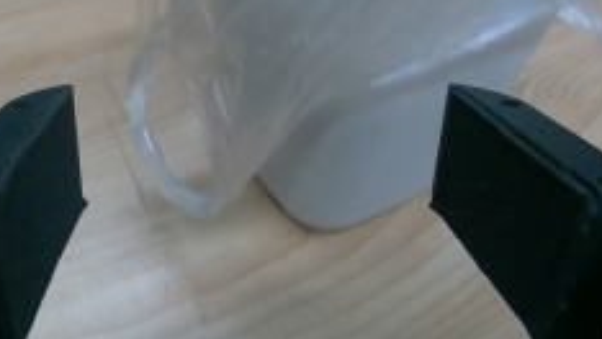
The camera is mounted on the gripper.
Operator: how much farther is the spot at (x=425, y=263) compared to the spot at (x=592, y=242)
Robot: Approximately 181 millimetres.
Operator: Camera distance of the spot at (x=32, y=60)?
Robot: The camera is 304 millimetres from the spot at (x=32, y=60).
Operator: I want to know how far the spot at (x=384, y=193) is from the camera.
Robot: Its depth is about 249 millimetres.
